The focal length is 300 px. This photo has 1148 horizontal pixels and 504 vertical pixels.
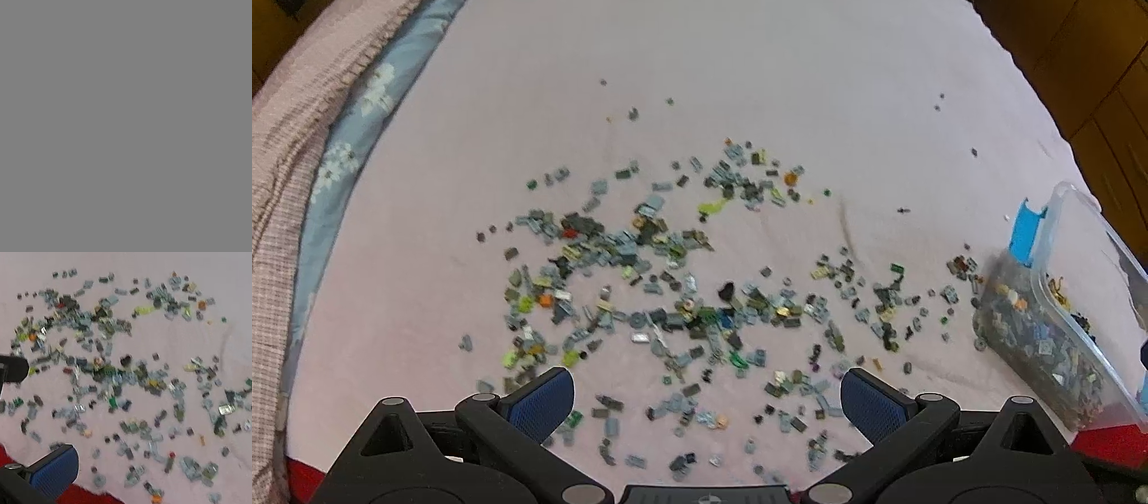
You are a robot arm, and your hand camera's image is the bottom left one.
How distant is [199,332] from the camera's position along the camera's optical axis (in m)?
0.495

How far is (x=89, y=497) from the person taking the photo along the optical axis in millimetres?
416

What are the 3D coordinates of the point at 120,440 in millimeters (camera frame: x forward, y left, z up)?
(443, 10, -90)

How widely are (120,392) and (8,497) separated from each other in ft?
1.305

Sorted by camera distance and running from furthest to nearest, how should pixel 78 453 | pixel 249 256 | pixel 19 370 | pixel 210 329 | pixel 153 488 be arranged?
pixel 249 256, pixel 210 329, pixel 78 453, pixel 153 488, pixel 19 370

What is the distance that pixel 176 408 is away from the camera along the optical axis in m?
0.446

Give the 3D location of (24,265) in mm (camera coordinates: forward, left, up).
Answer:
(657, 245, 258)

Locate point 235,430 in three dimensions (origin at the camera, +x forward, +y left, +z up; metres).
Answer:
(0.417, -0.156, -0.077)

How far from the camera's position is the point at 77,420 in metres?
0.469

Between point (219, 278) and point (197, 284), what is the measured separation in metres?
0.044

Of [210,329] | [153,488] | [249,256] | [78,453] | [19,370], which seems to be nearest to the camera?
[19,370]

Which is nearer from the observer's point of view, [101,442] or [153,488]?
[153,488]

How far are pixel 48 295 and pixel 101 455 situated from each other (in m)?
0.339

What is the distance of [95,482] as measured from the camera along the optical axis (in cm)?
42.3

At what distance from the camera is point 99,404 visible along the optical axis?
0.473 m

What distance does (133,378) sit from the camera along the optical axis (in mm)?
481

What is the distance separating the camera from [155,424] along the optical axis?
442 mm

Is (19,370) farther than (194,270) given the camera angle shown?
No

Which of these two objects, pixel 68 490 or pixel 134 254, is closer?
pixel 68 490

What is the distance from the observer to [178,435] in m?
0.431

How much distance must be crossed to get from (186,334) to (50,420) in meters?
0.264

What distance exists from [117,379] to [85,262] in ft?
0.945

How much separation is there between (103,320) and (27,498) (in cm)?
47.7
